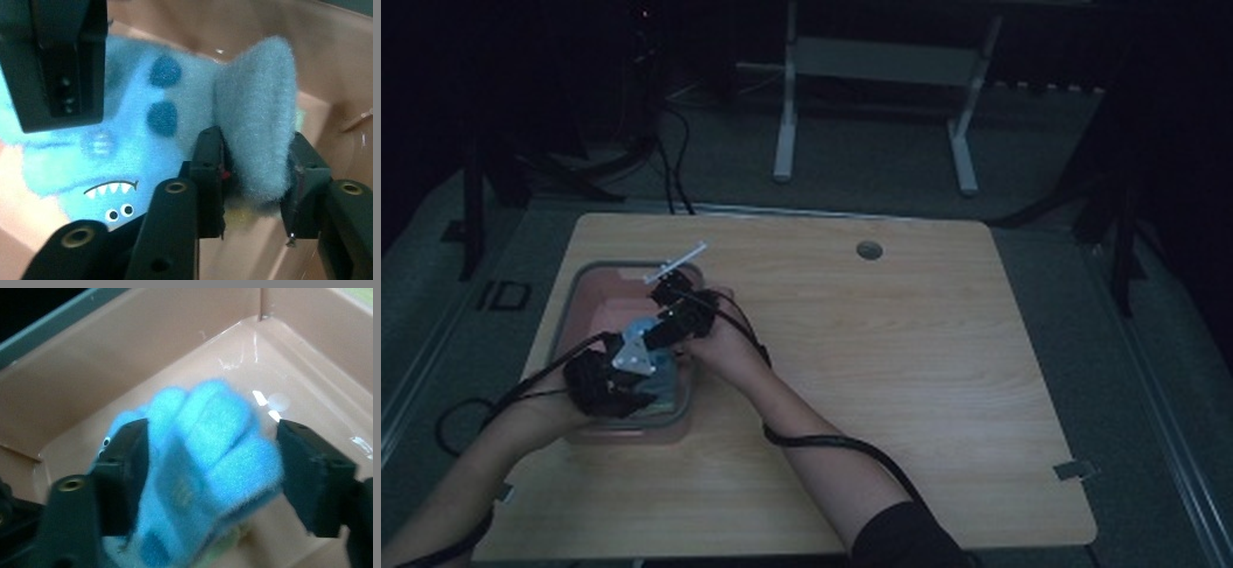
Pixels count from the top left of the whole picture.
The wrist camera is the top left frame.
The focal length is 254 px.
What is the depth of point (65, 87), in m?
0.07
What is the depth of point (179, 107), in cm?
9.4
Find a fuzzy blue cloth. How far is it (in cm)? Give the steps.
Position in the image: (153, 123)
Opposite edges: (22, 146), (294, 103)
Size in the image = √((294 - 22)² + (146 - 103)²) = 275 px
Actual size ≈ 10.1 cm
Depth = focal length × actual size / size in the image = 254 × 10.1 / 275 = 9.3 cm
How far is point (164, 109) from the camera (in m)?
0.09
